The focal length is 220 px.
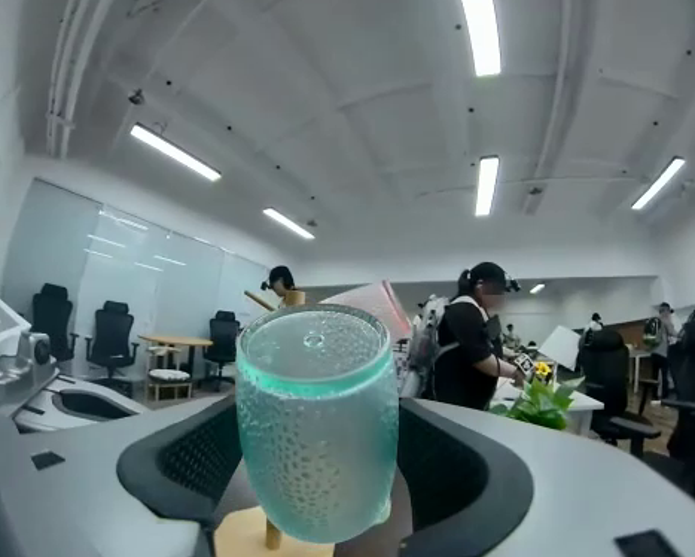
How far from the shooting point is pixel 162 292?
2.724 meters

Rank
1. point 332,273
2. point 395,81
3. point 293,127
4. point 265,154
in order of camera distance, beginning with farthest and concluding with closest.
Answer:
point 332,273 > point 265,154 > point 293,127 > point 395,81

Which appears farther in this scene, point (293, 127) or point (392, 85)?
point (293, 127)

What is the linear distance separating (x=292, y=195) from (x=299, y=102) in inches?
76.78

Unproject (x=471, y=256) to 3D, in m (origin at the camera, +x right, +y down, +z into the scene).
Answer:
(2.371, -0.421, 4.107)

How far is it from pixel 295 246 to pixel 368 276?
6.832 ft

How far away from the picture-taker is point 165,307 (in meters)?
2.741

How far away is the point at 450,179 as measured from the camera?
353.8 cm

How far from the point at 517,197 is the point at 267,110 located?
4231mm

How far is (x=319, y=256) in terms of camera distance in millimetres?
5470

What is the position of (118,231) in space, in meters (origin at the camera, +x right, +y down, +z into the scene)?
(-3.097, -0.685, 2.163)

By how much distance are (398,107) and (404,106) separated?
0.247 ft

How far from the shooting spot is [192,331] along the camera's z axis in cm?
308.9

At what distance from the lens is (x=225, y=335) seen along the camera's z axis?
125.51 inches

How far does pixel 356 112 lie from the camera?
2542 mm

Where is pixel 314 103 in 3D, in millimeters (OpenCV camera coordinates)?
(-361, -2194, 2414)

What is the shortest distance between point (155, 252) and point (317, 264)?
3495mm

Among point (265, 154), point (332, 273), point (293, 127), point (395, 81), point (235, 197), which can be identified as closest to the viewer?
point (395, 81)

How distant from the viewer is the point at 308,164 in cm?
352.4

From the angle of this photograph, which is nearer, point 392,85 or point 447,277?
point 392,85

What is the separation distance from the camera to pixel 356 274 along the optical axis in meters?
5.013

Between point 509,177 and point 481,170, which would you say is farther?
point 509,177

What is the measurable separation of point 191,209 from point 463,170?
4528mm
